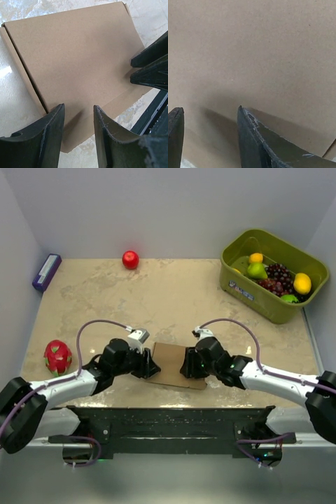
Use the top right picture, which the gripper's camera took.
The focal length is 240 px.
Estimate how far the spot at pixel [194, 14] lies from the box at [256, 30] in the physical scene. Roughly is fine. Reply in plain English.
The box at [256, 30] and the spot at pixel [194, 14] sit about 4cm from each other.
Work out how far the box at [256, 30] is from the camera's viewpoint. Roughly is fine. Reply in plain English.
From the viewpoint of this photo, the box at [256, 30] is 15cm away.
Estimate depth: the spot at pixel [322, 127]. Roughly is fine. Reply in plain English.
From where the picture was taken, the spot at pixel [322, 127] is about 14cm away.
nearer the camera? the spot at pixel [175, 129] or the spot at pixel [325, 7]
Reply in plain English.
Looking at the spot at pixel [175, 129] and the spot at pixel [325, 7], what sits nearer the lens is the spot at pixel [175, 129].
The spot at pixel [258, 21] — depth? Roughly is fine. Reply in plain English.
Along the camera's viewing axis, the spot at pixel [258, 21] is 15cm out.
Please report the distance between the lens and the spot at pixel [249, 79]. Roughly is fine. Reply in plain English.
From the lens, the spot at pixel [249, 79] is about 15cm away.
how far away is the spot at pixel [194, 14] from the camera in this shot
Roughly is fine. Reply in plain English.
From where the picture was taken, the spot at pixel [194, 14] is about 15cm away.
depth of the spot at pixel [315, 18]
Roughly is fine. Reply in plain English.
From where the picture was taken, the spot at pixel [315, 18] is about 14cm away.
